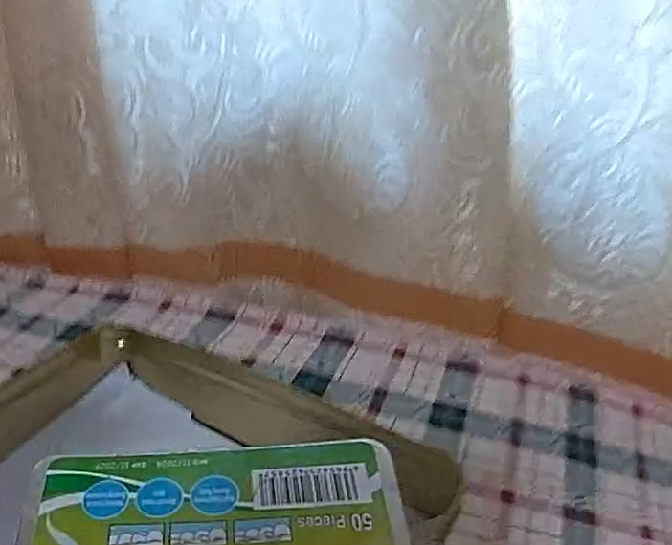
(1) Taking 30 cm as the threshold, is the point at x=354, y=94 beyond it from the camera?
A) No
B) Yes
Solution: B) Yes
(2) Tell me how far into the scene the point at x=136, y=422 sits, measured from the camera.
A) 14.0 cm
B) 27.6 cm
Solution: B) 27.6 cm
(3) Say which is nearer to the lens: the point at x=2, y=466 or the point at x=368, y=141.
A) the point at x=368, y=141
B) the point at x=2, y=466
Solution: B) the point at x=2, y=466
